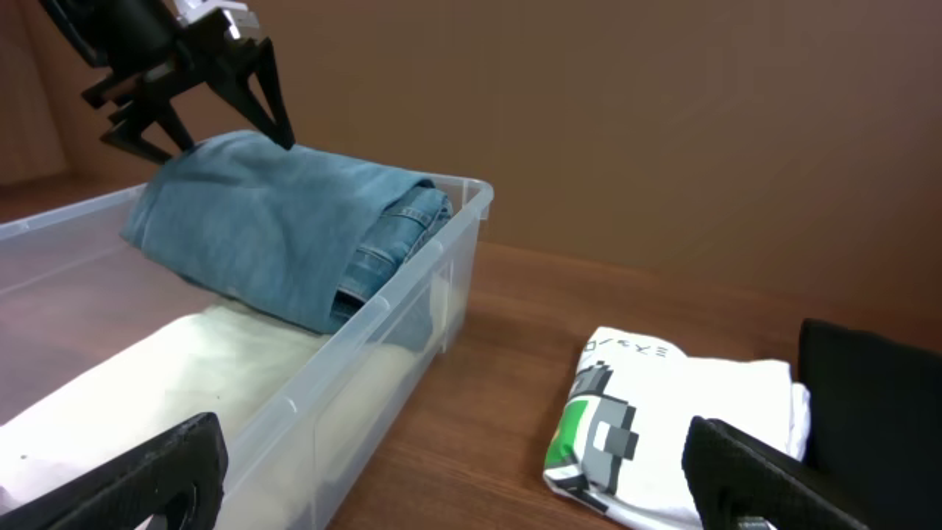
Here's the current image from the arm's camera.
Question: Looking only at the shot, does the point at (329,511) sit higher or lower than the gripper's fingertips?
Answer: lower

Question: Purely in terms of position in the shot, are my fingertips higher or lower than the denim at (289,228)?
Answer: lower

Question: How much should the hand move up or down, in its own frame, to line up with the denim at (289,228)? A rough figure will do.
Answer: 0.05 m down

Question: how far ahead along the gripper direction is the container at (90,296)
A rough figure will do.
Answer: 0.24 m

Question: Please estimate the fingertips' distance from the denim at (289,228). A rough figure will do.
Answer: 0.29 m

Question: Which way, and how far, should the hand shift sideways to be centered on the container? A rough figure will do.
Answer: 0.29 m left

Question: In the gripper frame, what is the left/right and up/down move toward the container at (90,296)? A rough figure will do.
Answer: 0.29 m left, then 0.10 m down

